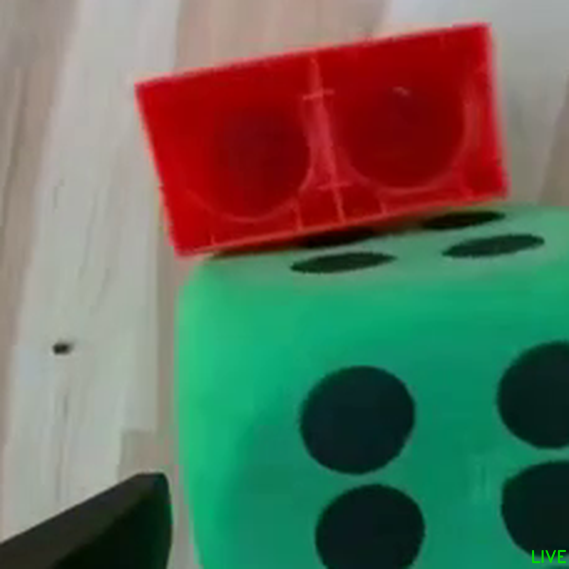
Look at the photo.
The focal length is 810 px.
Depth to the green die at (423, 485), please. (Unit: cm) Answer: ~10.9 centimeters
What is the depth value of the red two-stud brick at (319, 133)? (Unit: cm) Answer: ~14.3 centimeters
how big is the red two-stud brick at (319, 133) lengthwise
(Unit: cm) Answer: ~6.2 centimeters
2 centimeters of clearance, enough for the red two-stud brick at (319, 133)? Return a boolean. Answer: false
